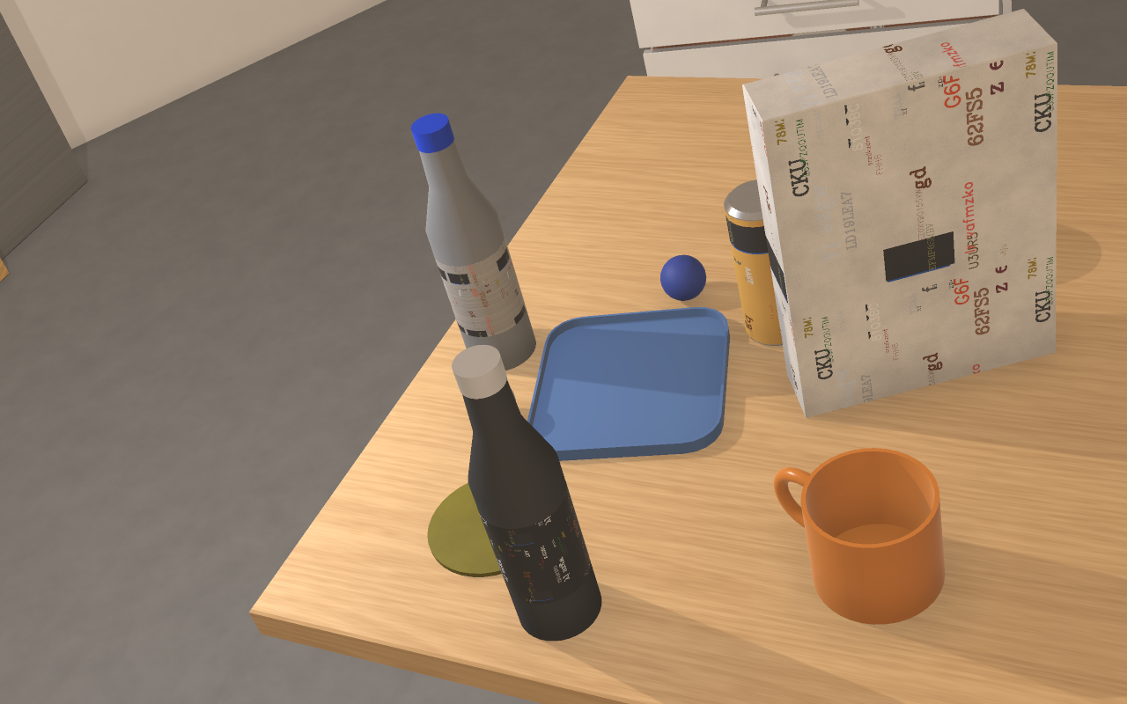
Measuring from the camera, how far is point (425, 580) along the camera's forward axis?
1.018 metres

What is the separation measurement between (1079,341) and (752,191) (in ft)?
0.904

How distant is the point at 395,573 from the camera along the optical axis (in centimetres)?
103.0

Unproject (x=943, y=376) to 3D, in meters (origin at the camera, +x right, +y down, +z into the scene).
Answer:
(0.290, 0.018, 1.052)

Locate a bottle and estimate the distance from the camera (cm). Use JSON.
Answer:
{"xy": [525, 505], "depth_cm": 86.4}

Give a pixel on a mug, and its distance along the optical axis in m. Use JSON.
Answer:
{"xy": [870, 514], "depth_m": 0.954}

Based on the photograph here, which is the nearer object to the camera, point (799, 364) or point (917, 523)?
point (917, 523)

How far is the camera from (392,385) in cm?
228.9

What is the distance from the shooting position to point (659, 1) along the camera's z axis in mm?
1874

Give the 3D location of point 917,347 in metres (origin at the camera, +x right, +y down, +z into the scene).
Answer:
(0.265, -0.004, 1.031)

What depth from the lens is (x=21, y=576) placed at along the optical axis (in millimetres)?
2129

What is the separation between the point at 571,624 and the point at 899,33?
46.35 inches

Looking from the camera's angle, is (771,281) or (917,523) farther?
(771,281)

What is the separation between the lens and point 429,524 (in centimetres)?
105.6

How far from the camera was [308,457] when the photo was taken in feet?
7.207

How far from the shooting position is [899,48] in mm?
925

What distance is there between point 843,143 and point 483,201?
12.39 inches

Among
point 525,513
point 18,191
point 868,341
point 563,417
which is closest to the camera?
point 525,513

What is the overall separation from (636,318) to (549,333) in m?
0.076
